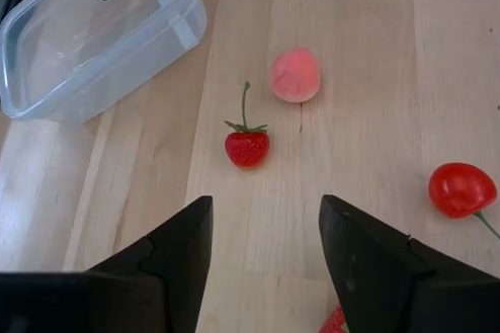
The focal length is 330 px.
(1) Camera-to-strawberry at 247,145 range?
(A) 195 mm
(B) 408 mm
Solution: A
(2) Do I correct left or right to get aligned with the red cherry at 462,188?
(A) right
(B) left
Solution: A
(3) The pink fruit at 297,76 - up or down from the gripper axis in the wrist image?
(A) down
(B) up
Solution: B
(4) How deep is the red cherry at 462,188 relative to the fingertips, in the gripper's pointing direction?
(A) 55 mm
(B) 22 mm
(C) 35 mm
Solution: C
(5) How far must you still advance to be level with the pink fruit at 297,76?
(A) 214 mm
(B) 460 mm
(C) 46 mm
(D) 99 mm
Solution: D
